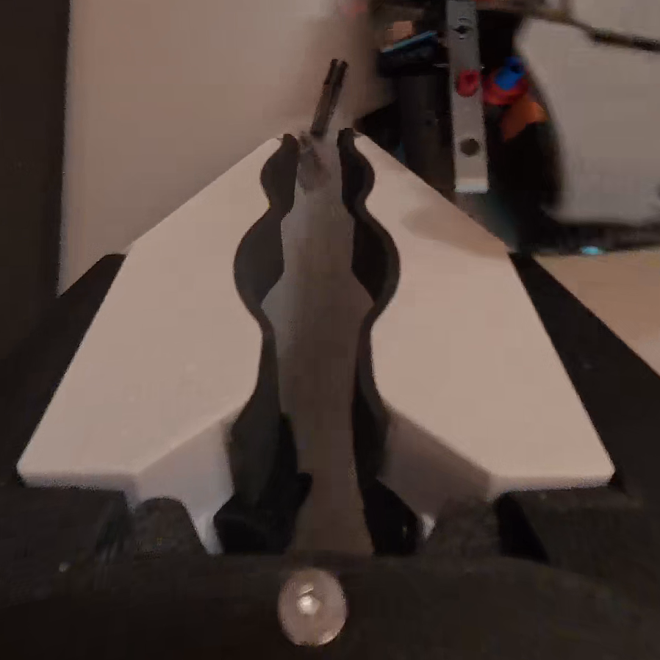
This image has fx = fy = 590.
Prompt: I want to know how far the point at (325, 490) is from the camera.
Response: 172 millimetres

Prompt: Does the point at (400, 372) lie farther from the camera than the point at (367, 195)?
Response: no

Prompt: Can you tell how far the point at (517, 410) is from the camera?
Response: 75 millimetres

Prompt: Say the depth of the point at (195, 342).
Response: 80 millimetres

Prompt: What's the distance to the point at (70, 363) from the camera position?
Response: 78 millimetres

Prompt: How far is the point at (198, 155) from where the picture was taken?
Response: 166 millimetres

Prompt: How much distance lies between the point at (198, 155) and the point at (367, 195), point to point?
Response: 81 millimetres

